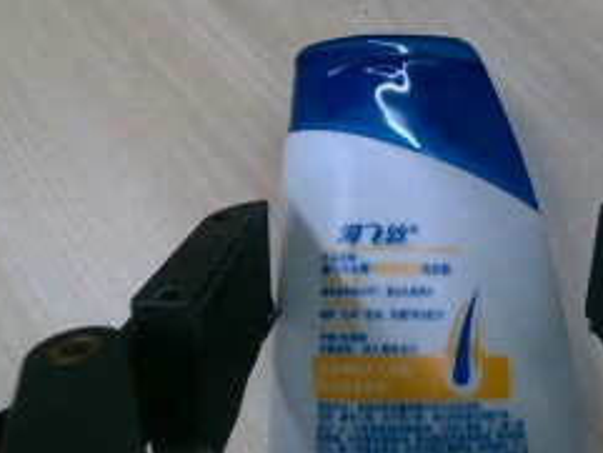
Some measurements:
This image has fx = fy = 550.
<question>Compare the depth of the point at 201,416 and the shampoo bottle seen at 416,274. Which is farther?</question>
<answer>the shampoo bottle seen at 416,274</answer>
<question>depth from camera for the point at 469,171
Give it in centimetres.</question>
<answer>10.0 centimetres</answer>
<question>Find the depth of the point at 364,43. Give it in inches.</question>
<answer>4.3 inches</answer>
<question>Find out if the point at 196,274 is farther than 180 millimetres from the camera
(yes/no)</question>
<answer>no</answer>
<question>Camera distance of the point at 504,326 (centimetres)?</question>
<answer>9.4 centimetres</answer>
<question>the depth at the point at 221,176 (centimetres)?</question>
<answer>14.6 centimetres</answer>
